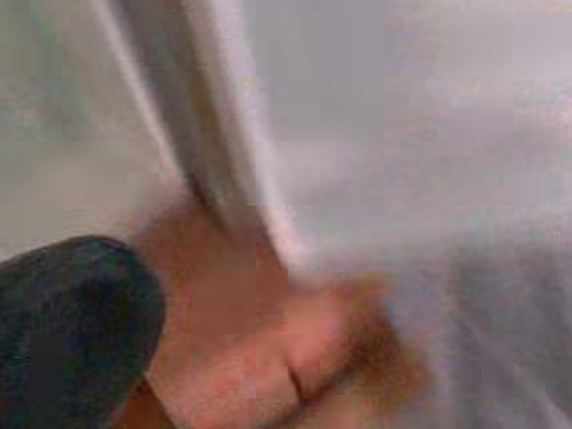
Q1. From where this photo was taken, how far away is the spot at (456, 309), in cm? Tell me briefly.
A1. The spot at (456, 309) lies at roughly 83.9 centimetres from the camera.

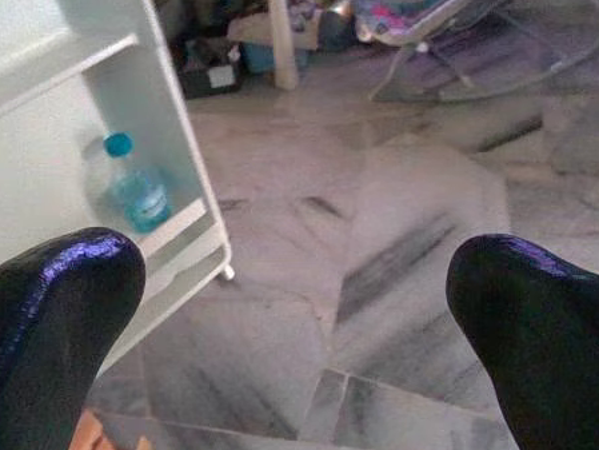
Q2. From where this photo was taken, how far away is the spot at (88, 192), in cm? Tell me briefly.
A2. The spot at (88, 192) lies at roughly 66.3 centimetres from the camera.

